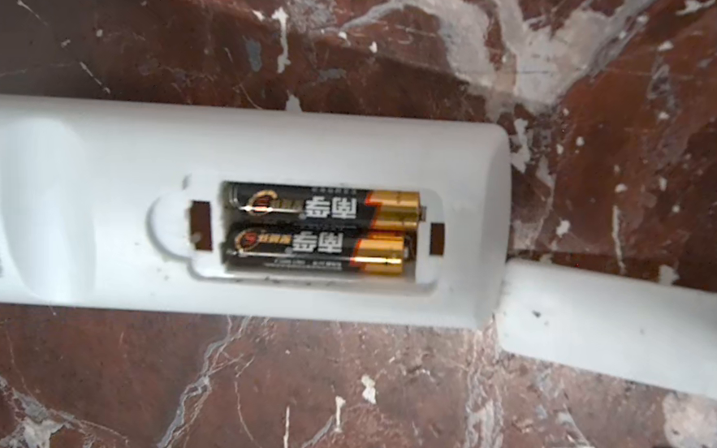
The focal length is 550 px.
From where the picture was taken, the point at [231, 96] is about 17 cm away.
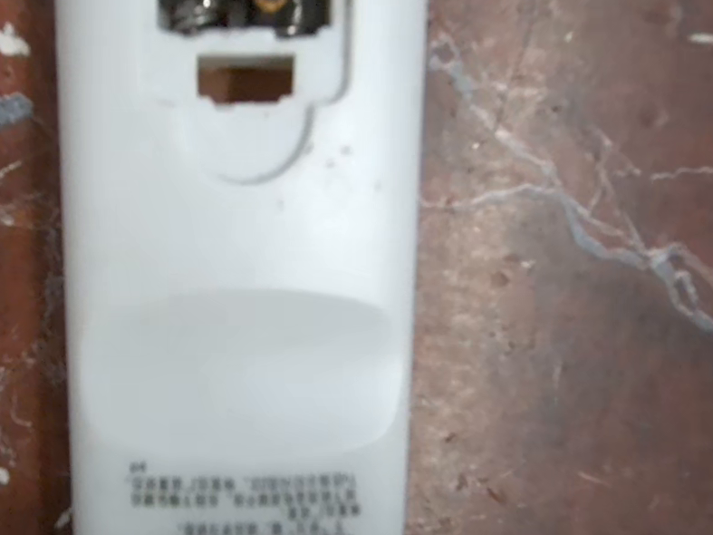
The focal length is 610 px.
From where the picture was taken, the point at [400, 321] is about 9 cm away.
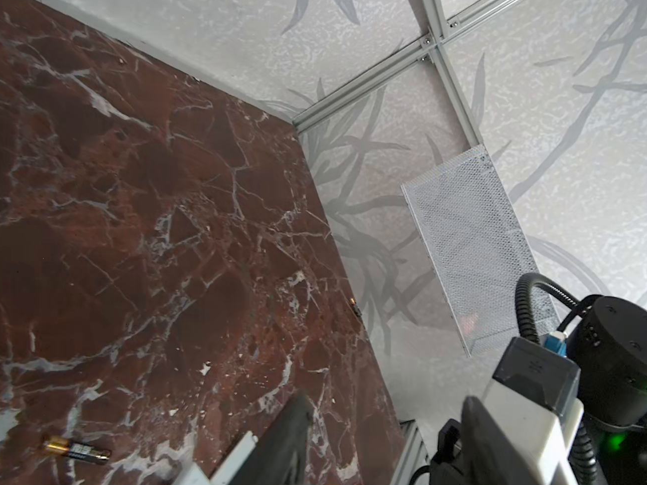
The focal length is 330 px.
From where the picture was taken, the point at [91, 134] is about 39 cm away.
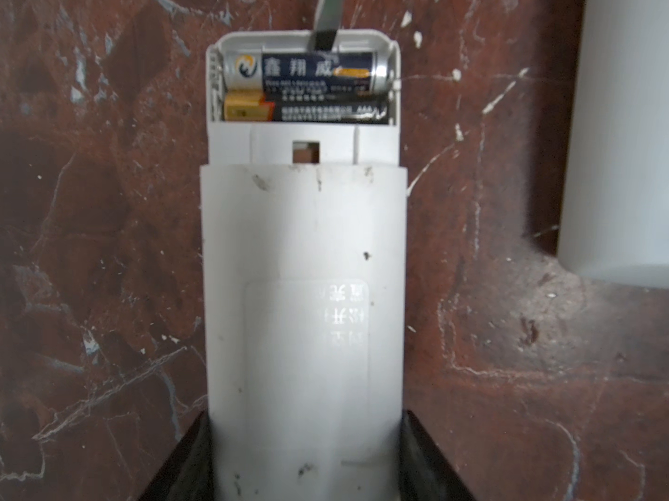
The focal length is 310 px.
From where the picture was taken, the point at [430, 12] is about 9 cm away.
